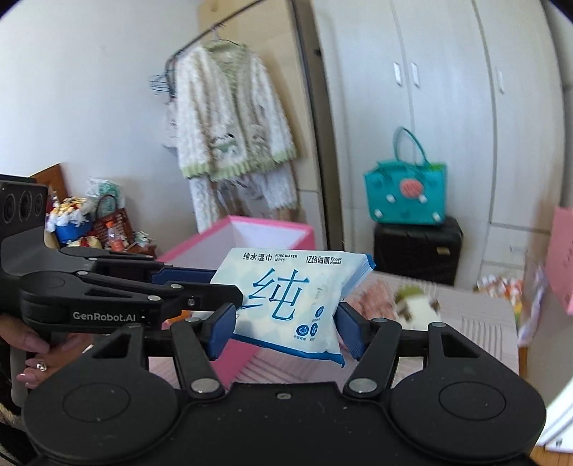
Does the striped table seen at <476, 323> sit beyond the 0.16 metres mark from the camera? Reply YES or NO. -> YES
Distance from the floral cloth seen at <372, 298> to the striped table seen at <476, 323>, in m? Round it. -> 0.19 metres
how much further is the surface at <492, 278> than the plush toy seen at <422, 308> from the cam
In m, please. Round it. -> 0.66 metres
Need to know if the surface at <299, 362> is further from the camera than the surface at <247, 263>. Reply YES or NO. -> YES
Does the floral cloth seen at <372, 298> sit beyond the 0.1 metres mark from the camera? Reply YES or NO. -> YES
